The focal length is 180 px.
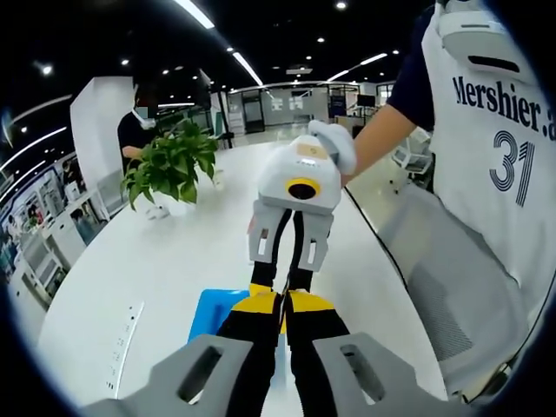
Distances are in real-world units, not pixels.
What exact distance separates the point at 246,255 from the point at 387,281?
32.8 centimetres

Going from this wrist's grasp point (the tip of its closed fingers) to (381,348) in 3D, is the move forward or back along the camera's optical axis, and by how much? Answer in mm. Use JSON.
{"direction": "back", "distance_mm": 72}

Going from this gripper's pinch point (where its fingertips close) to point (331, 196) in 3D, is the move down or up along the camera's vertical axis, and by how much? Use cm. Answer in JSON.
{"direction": "up", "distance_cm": 7.0}

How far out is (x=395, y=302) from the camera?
0.264m

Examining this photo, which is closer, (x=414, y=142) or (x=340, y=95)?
(x=414, y=142)

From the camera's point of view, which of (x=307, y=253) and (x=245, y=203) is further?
(x=245, y=203)

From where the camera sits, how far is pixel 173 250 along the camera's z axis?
1.524 ft

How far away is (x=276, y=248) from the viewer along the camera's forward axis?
17.6cm

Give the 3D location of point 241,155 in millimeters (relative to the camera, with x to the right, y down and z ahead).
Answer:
(-311, -431, 1377)

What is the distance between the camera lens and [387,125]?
269 millimetres

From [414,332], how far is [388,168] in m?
3.376

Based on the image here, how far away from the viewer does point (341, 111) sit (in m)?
5.477

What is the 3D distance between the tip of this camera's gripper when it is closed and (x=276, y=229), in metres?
0.074

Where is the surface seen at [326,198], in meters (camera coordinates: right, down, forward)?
(0.039, -0.010, 0.155)

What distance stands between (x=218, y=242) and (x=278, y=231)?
1.159 feet

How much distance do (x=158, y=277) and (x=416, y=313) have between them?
0.584m

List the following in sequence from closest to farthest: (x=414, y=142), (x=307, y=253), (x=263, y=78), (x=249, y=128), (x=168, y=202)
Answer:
1. (x=307, y=253)
2. (x=168, y=202)
3. (x=414, y=142)
4. (x=263, y=78)
5. (x=249, y=128)

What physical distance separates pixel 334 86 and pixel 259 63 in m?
2.716

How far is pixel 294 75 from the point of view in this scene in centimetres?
484.9

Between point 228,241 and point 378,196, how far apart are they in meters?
2.188

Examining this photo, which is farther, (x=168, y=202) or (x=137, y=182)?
(x=168, y=202)

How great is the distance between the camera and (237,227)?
539 mm

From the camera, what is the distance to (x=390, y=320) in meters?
0.237

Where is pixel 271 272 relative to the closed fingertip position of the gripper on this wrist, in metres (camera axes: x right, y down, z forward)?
(-0.012, -0.001, 0.047)

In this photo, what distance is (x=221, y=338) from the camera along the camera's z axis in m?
0.056

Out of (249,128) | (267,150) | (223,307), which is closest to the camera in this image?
(223,307)

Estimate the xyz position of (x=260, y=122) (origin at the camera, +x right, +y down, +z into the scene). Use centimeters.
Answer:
(-71.6, -306.5, 587.2)
